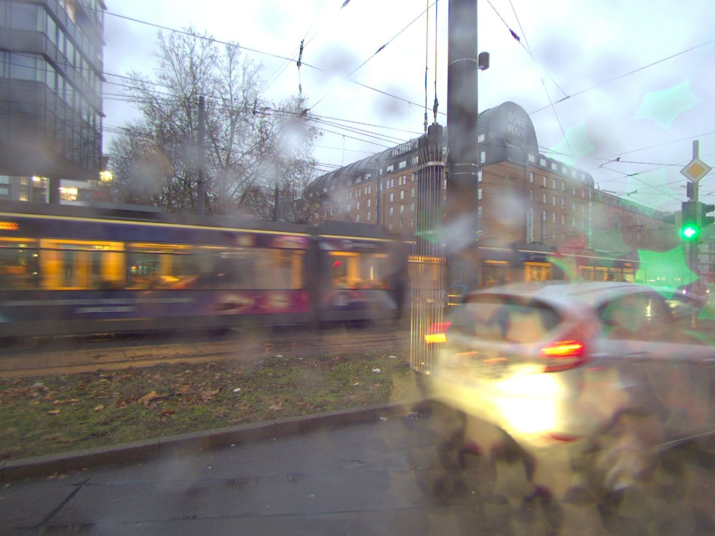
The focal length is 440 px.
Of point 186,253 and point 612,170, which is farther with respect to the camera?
point 186,253

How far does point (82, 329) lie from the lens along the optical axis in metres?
10.6

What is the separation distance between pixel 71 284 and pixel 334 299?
290 inches

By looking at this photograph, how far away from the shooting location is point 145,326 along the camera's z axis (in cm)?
1137

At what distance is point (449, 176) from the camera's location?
6301 millimetres

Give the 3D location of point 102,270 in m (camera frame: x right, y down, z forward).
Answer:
(-6.36, 0.06, 10.91)

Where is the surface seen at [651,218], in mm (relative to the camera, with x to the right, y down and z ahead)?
(7033, -1136, 10705)

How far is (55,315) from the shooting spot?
10324mm

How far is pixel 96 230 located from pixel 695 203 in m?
32.9

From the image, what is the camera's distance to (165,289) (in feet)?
38.4

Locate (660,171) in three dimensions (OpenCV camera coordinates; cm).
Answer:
(712, -218, 1050)

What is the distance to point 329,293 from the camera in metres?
14.5

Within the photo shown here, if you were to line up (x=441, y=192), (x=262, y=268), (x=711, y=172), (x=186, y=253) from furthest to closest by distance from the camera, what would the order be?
1. (x=262, y=268)
2. (x=186, y=253)
3. (x=711, y=172)
4. (x=441, y=192)

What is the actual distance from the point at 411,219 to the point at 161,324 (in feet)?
26.9

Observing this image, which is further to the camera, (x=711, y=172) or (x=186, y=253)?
(x=186, y=253)

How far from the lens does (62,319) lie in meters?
10.4

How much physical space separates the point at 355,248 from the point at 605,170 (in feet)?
24.4

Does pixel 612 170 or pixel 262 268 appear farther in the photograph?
pixel 262 268

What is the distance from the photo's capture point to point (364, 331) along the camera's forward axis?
1273 cm

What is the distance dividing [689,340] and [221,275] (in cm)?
1100

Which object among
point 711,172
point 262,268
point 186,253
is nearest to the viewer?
point 711,172

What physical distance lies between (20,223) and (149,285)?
3060 millimetres

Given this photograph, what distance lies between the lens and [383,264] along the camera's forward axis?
20.9 feet
